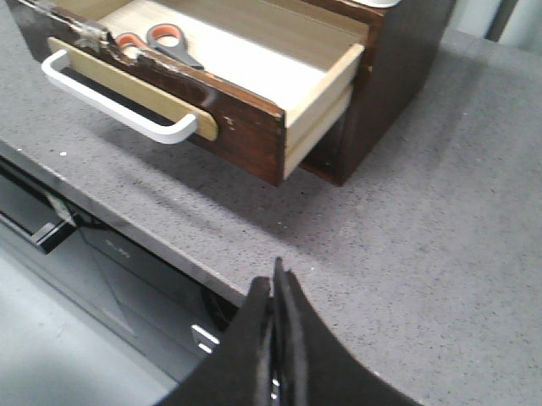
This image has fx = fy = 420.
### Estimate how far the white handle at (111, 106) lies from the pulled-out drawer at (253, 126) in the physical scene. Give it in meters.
Looks like 0.127 m.

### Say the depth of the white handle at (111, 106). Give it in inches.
The depth is 13.5 in.

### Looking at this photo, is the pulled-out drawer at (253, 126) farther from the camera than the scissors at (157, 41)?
no

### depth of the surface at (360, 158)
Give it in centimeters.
The surface at (360, 158) sits about 49.9 cm away.

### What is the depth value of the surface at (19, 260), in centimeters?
Roughly 140.0 cm from the viewpoint.

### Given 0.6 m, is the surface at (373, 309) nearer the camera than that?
yes

